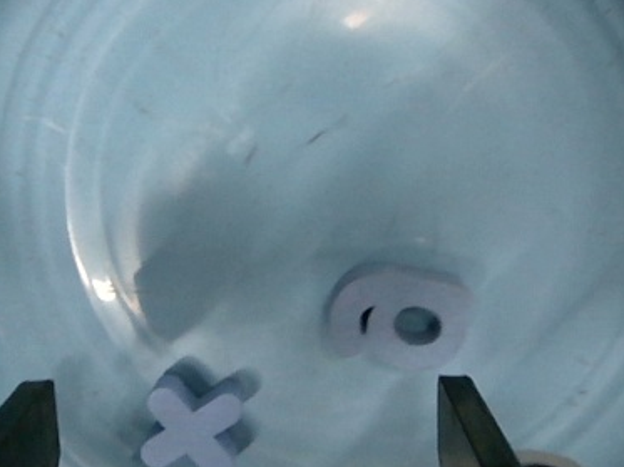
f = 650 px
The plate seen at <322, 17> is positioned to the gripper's right.
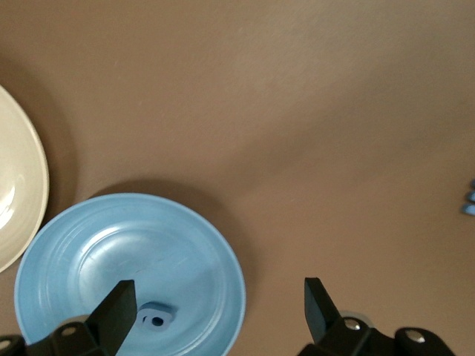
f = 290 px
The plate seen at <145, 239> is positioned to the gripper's left.
